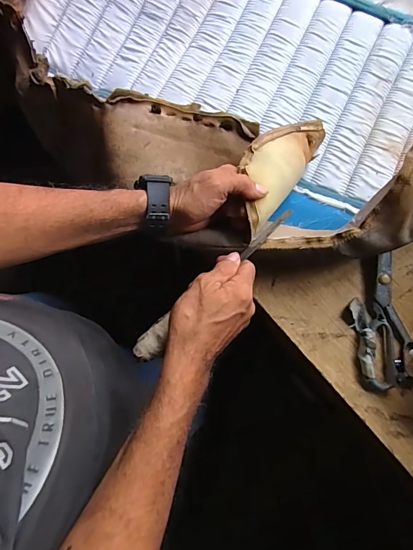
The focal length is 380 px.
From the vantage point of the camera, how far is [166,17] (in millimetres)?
521

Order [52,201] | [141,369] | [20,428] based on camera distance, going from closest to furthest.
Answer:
[20,428] → [52,201] → [141,369]

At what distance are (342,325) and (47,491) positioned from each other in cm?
34.6

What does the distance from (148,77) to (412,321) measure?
19.09 inches

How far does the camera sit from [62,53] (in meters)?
0.532

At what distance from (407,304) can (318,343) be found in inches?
4.92

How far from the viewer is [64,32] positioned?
0.525m

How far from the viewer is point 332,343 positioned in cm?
49.1

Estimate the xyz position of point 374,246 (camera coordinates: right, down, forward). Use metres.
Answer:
(0.185, -0.032, 0.401)

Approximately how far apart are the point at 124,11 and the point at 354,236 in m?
0.470

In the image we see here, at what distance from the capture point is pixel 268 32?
0.491 meters

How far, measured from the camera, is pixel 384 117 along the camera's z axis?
47.1cm

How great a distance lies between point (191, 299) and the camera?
39.4 cm

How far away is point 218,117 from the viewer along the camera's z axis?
45.7 cm

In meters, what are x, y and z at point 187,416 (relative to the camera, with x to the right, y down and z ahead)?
(-0.014, 0.124, 0.373)

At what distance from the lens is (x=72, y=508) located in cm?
38.7

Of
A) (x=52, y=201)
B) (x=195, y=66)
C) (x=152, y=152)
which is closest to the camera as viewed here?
(x=52, y=201)

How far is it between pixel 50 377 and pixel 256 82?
16.88 inches

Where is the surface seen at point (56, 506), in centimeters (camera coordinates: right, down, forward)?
(-12.1, 18.7, 36.8)

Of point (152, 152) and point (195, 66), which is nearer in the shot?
point (152, 152)

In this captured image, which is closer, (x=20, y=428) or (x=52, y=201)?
(x=20, y=428)

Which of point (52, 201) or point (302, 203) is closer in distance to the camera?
point (52, 201)

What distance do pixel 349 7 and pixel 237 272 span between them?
0.415 metres
